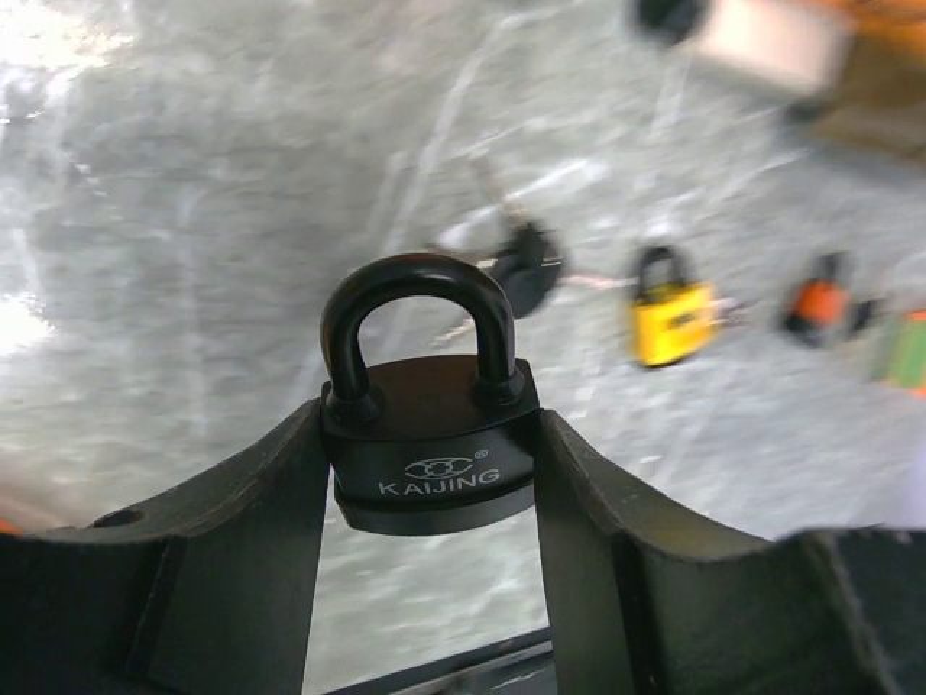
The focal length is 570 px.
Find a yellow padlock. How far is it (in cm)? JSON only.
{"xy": [673, 310], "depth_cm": 31.8}
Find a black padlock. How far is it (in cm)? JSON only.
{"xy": [426, 435], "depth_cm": 12.8}
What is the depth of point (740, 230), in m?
0.364
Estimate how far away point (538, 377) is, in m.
0.318
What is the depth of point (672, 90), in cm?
29.5
